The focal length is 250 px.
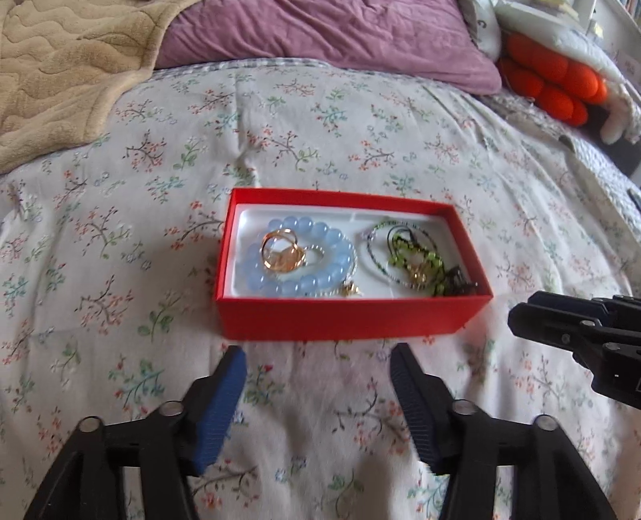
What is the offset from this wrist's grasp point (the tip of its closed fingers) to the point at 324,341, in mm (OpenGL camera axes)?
(3, -17, -74)

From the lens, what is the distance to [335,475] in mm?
150

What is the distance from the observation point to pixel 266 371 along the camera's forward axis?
7.25 inches

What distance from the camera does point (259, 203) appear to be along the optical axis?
8.41 inches

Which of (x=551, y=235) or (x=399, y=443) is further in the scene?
(x=551, y=235)

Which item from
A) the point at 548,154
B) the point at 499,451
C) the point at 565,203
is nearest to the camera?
the point at 499,451

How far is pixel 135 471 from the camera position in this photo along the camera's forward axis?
0.405 ft

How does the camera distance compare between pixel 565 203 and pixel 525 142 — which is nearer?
pixel 565 203

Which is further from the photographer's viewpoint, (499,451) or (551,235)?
(551,235)

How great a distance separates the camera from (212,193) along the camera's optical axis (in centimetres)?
26.1

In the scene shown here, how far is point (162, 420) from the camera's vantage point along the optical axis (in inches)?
2.56

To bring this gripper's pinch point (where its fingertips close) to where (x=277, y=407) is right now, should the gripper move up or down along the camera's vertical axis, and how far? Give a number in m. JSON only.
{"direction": "down", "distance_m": 0.052}

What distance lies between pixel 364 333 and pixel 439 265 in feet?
0.242

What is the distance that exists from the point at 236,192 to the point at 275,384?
0.450ft

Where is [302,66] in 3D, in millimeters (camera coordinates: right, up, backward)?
(-31, 336, -403)

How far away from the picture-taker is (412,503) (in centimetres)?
13.8

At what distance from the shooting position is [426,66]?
51.2cm

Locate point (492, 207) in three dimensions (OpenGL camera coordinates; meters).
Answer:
(0.214, 0.076, -0.315)

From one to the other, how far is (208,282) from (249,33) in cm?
50.6

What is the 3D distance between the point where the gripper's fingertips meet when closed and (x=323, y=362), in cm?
6.9

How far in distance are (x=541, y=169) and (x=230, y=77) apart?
0.524 meters

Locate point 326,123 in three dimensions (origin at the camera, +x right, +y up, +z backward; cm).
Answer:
(0.6, 17.9, -33.1)

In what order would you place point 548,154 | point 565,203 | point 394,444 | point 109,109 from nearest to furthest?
point 394,444, point 109,109, point 565,203, point 548,154

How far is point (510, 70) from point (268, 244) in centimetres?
92.1

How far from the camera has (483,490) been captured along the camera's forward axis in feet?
0.135

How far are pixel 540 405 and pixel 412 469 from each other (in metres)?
0.132

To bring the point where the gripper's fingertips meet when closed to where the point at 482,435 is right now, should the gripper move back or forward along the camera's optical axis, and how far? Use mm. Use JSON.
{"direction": "back", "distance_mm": 72}
